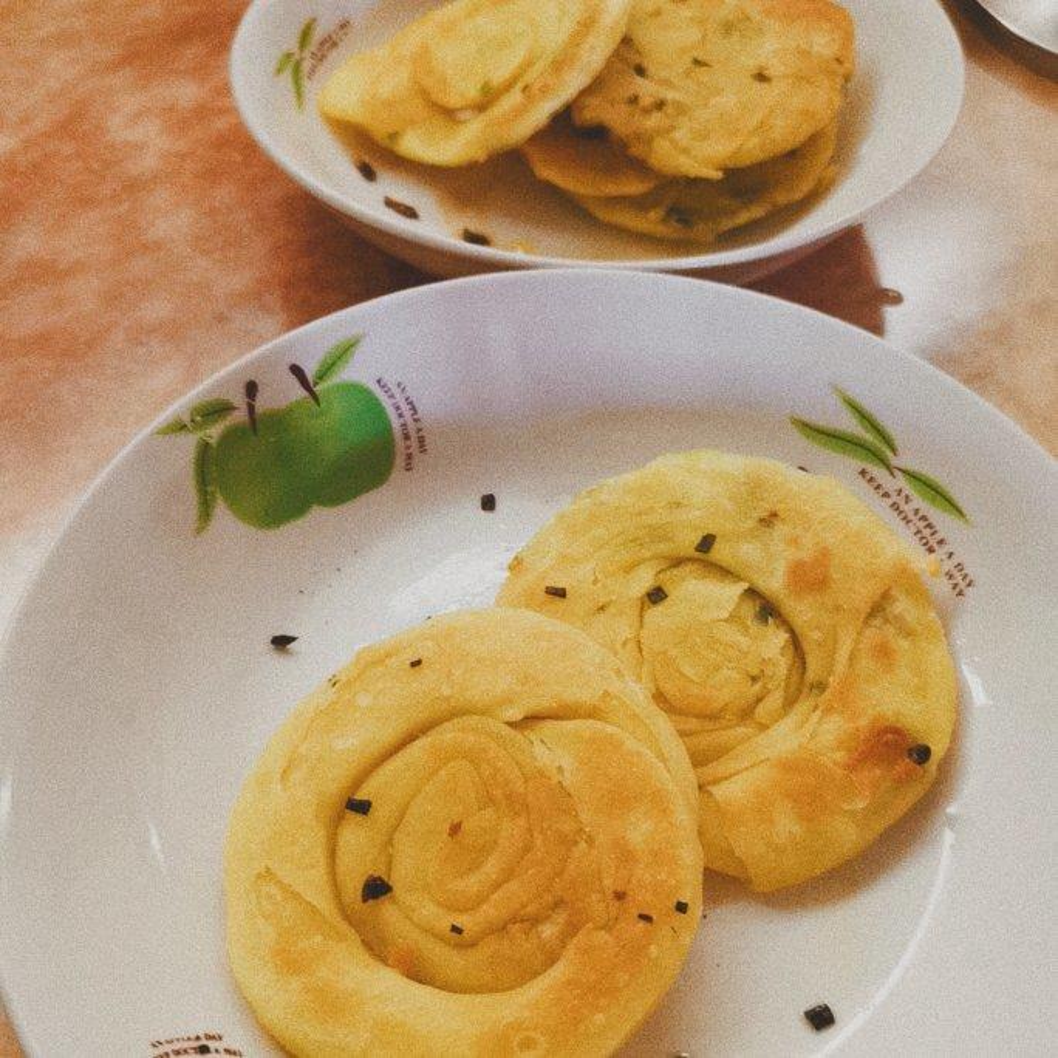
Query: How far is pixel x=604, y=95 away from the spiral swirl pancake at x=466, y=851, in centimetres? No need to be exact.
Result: 21 cm.
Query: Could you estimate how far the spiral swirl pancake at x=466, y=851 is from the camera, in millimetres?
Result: 312 mm.
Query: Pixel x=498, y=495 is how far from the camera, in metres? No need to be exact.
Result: 0.39 m.
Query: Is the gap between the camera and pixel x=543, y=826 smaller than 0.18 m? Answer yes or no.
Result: No.
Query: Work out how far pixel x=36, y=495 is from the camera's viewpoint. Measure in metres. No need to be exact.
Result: 0.40 m.
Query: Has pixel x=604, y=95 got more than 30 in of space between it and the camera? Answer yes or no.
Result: No.
